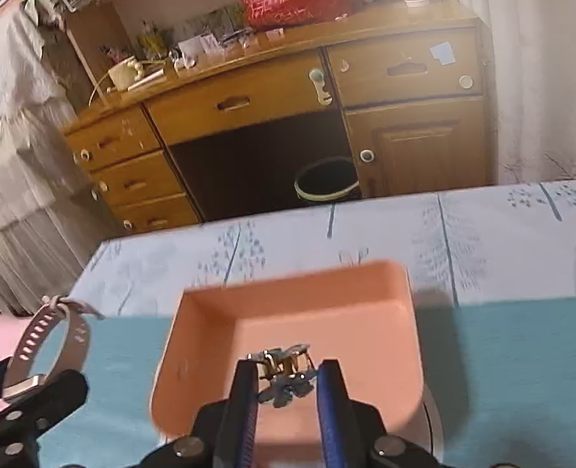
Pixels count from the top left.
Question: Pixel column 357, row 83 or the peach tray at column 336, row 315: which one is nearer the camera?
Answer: The peach tray at column 336, row 315.

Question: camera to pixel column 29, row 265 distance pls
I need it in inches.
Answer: Approx. 53.6 inches.

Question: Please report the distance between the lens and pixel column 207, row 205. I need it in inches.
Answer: Approx. 48.1 inches.

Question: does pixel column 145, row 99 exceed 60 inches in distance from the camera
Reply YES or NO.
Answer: NO.

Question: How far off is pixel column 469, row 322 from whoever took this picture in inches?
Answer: Approx. 10.1 inches.

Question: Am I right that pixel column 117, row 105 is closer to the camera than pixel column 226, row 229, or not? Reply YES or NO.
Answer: NO.

